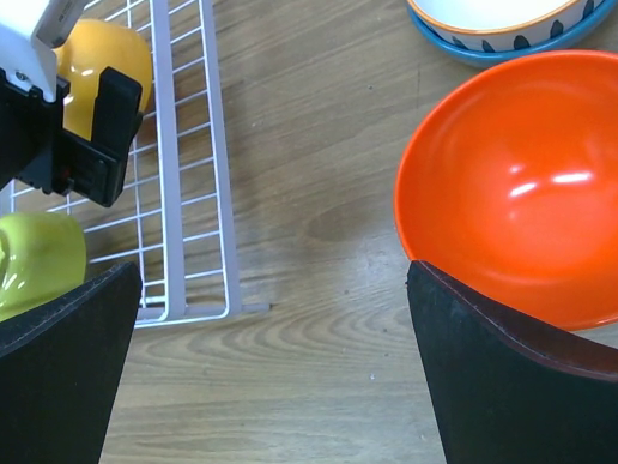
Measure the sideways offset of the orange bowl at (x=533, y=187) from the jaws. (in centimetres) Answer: That's 12.4 centimeters right.
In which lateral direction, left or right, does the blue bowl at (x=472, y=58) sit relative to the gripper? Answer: That's right.
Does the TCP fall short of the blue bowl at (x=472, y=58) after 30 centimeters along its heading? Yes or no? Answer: no
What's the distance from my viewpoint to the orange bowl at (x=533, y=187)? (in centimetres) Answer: I'd estimate 22.5 centimeters.
